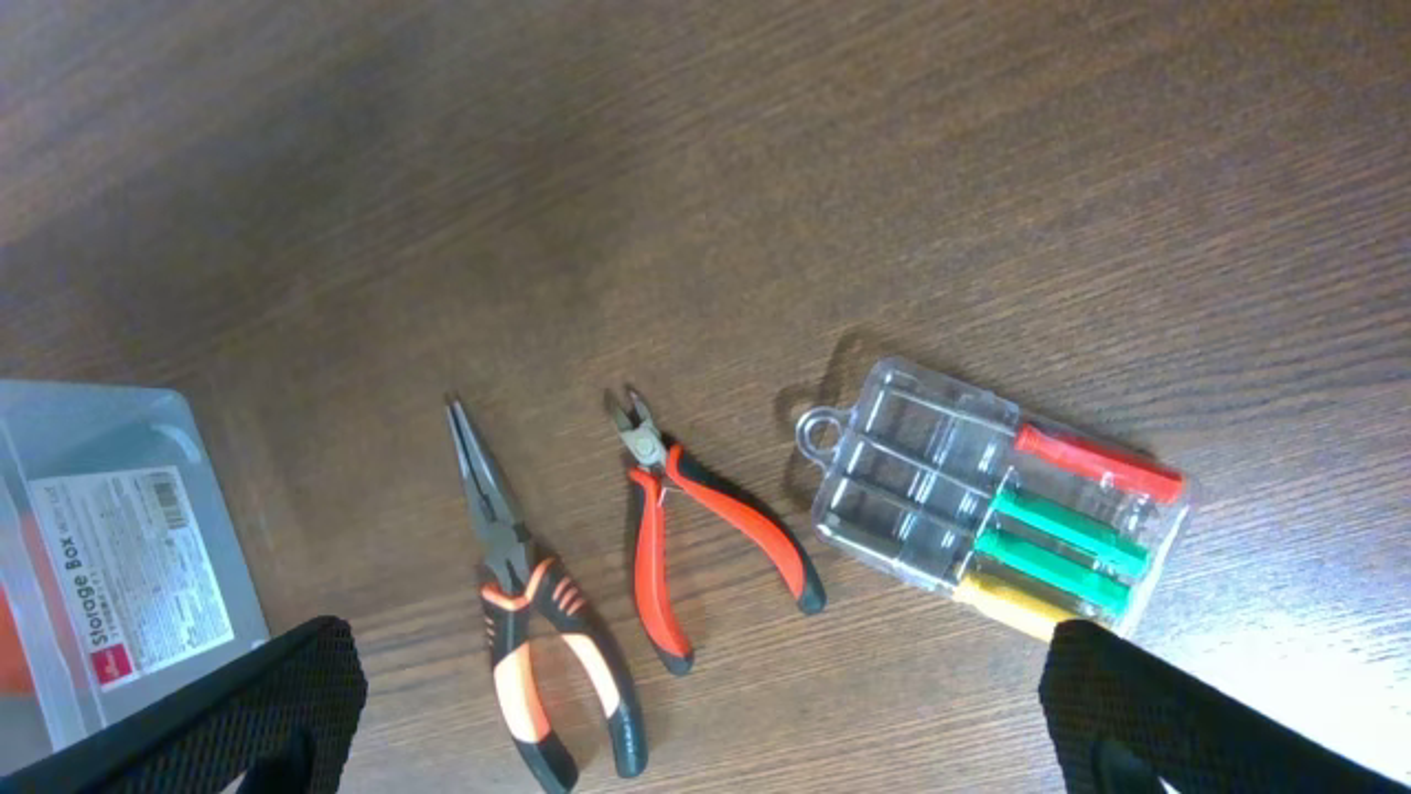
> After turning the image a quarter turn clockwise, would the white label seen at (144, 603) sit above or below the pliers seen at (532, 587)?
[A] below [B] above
B
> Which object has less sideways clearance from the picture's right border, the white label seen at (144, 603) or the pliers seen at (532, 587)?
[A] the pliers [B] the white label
A
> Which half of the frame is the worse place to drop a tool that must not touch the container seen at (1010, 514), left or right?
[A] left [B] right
B
